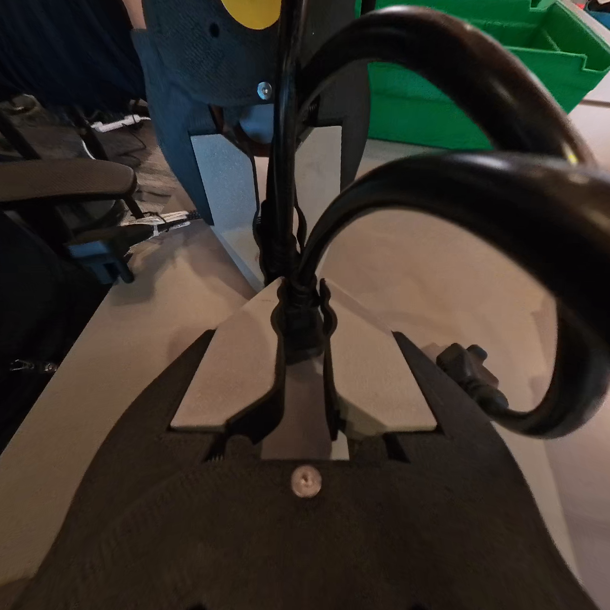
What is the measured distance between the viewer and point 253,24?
0.092 m

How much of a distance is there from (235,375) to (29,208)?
51.5cm

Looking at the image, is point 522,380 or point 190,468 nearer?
point 190,468

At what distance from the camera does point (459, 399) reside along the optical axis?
0.071 m

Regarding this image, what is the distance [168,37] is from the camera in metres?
0.090

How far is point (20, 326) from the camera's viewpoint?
0.242 meters

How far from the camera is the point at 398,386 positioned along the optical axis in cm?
7.4

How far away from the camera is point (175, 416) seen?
0.066m

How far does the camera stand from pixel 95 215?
121.4 cm

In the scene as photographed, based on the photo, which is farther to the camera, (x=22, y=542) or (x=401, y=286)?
(x=401, y=286)

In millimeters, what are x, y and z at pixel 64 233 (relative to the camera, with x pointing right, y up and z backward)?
(-427, 127, -455)

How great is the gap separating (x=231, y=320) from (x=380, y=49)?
0.088 m

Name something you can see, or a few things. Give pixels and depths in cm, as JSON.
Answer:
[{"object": "black connector", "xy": [300, 327], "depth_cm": 15.8}, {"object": "green bin", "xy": [419, 109], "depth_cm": 30.2}]

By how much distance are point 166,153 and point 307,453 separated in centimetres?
17.9

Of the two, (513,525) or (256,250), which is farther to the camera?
(256,250)

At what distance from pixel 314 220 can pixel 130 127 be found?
2.303 meters

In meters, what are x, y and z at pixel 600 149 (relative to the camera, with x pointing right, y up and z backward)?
(0.406, 0.213, -0.352)

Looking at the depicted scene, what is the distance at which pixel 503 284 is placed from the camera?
23.3 centimetres
